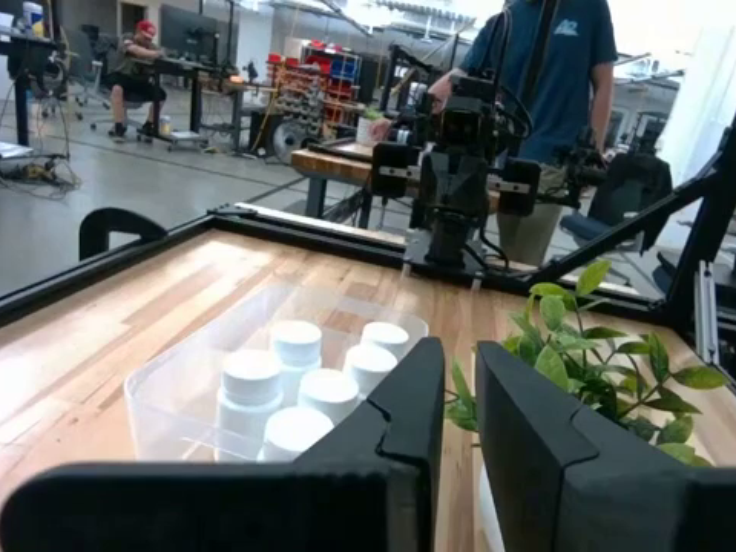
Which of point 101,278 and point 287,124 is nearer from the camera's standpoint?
point 101,278

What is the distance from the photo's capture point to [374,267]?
2.487ft

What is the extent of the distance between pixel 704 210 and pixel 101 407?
2.479ft

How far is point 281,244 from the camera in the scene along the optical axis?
0.791m

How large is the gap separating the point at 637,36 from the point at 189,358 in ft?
14.365

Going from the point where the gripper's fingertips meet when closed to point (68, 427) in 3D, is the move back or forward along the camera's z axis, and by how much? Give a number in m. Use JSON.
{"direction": "forward", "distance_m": 0.243}

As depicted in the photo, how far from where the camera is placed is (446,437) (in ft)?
1.289

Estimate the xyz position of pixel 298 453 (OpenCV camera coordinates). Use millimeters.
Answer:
(-34, 87, 248)

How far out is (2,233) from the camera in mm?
2901

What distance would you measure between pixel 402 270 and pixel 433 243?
0.206 ft

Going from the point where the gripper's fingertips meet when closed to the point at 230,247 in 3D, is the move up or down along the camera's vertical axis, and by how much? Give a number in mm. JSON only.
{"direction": "up", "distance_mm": 61}

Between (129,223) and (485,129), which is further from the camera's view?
(129,223)

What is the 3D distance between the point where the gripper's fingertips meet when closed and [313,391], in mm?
201

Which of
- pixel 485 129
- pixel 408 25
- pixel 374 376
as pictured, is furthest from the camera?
pixel 408 25

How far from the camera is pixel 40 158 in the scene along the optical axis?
375.5 centimetres

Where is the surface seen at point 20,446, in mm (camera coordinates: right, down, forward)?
(-215, 107, 330)

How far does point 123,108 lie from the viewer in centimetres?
468.7

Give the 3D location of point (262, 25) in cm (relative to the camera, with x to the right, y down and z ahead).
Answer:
(-89.5, -216.5, 440.0)

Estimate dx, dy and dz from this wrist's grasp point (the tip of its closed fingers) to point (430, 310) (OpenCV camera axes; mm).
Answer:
(60, 24, 527)

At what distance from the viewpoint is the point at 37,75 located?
3.941 meters

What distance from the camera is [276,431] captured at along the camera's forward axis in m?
0.259

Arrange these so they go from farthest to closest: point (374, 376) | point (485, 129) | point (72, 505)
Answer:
point (485, 129) > point (374, 376) > point (72, 505)

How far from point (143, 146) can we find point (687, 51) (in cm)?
471.0

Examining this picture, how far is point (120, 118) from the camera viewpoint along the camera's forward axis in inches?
185.79

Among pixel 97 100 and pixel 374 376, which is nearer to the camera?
pixel 374 376

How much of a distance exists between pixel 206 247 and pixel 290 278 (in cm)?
14.1

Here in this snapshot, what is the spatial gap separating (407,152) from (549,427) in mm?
539
